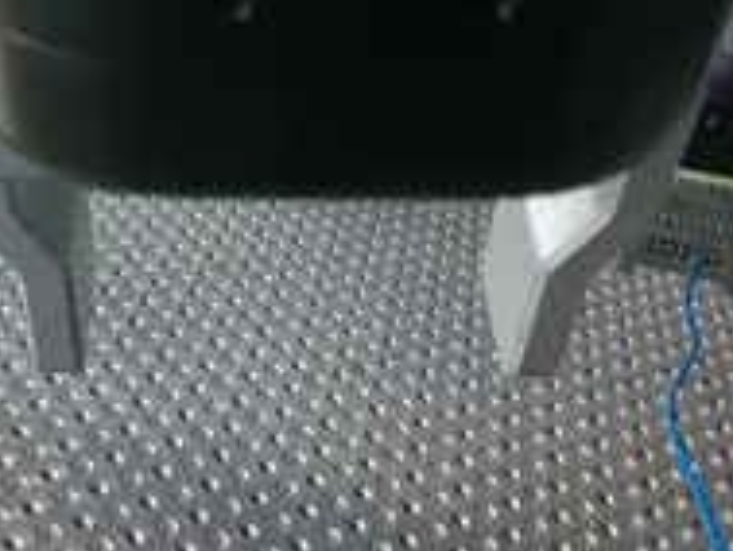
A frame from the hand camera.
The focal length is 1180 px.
nearer to lens (the surface at (238, 525) / the surface at (707, 300)): the surface at (238, 525)
distance camera to the surface at (723, 351): 655 mm
the surface at (36, 490) distance from viewpoint: 438 mm
3D distance between the surface at (707, 300) and the surface at (36, 490): 419 mm
point-to-point distance the surface at (482, 471)–the surface at (723, 351): 201 mm
Euclidean distance the surface at (238, 525) to the surface at (416, 409): 124 mm
the surface at (482, 471) z distance from camera: 516 mm
